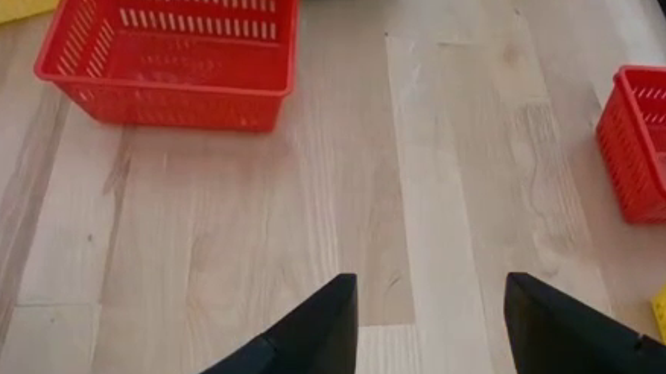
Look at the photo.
Which of the surface at (429, 286) or the surface at (631, 15) is the shorter distance from the camera?
=> The surface at (429, 286) is in front.
Compute the depth of the surface at (117, 221) in camera coordinates. I need it in millimeters. Roughly is fine.
=> Looks like 328 mm.
How far is the surface at (114, 189) to the surface at (216, 310), in millimeters? Roughly is fine.
=> Roughly 109 mm.
Please determine how far apart the surface at (117, 221) and the surface at (634, 219) are. I need it in millimeters. Roughly is fine.
=> Just about 360 mm.
I want to know how far the surface at (631, 15) is from the surface at (429, 286). I need it in millimeters. Roughly is fine.
=> Roughly 374 mm.
